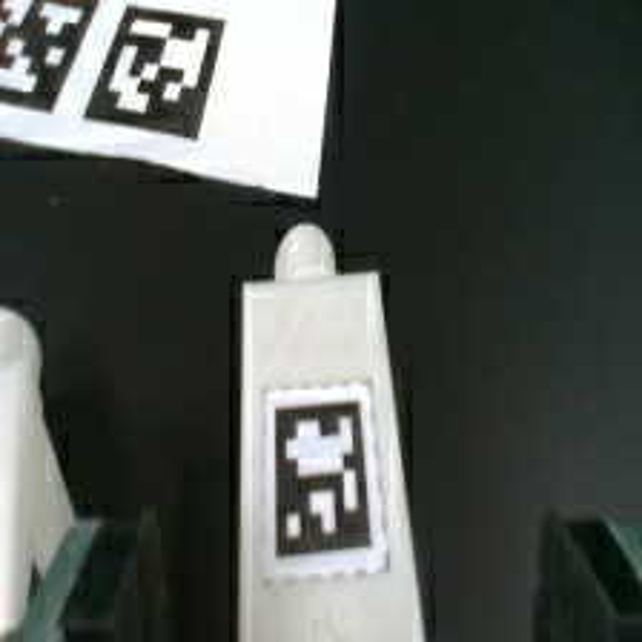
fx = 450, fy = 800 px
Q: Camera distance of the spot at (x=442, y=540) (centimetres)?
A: Its depth is about 13.0 centimetres.
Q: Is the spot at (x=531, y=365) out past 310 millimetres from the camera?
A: No.
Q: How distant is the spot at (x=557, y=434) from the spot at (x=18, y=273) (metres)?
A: Just about 0.182 metres.
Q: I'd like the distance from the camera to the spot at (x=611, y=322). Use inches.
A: Close to 6.3 inches.
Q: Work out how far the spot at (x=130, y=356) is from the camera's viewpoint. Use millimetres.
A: Estimated at 147 millimetres.
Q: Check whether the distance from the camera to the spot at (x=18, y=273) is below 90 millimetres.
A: No.
